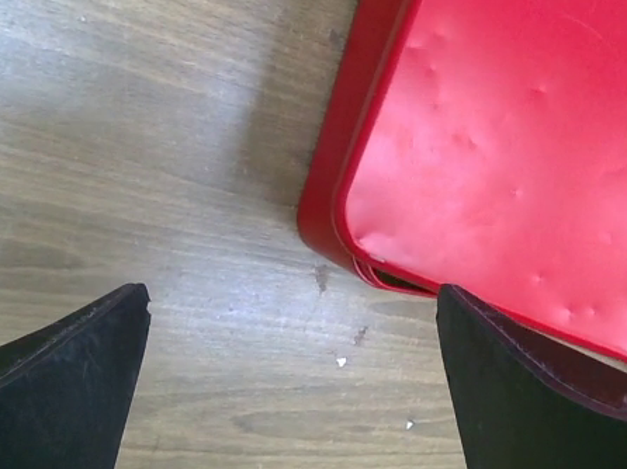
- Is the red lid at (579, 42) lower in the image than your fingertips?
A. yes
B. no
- B
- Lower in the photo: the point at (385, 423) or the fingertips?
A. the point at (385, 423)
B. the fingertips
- A
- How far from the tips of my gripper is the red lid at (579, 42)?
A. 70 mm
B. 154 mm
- B
